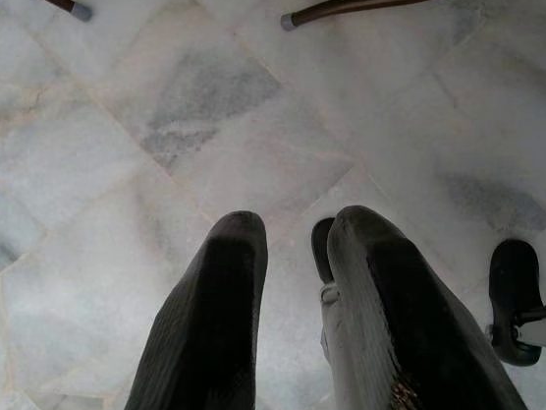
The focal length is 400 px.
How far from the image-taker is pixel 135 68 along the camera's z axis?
0.715m

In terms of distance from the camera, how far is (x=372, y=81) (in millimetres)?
685

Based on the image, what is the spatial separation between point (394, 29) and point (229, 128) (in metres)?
0.334

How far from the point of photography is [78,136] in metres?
0.721

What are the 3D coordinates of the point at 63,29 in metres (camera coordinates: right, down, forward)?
(-0.391, -0.328, 0.728)

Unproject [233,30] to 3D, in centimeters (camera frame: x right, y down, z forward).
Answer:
(-7.1, -31.1, 70.3)

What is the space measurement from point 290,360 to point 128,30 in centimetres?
65.4

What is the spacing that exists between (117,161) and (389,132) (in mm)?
484

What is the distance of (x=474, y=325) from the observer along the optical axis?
0.305 feet

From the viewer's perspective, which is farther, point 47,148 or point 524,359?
point 47,148

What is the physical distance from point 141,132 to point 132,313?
0.324m

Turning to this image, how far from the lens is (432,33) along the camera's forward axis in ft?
2.237

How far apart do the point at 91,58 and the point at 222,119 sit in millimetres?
273

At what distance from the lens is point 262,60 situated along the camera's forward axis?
27.48 inches

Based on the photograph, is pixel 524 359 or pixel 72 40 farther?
pixel 72 40

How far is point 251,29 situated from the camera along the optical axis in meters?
0.701

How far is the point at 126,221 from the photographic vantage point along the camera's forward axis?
711 mm

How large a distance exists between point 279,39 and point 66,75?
0.399 meters

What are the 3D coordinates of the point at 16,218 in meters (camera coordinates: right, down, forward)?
(-0.475, 0.025, 0.727)

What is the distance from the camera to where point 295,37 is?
695 millimetres
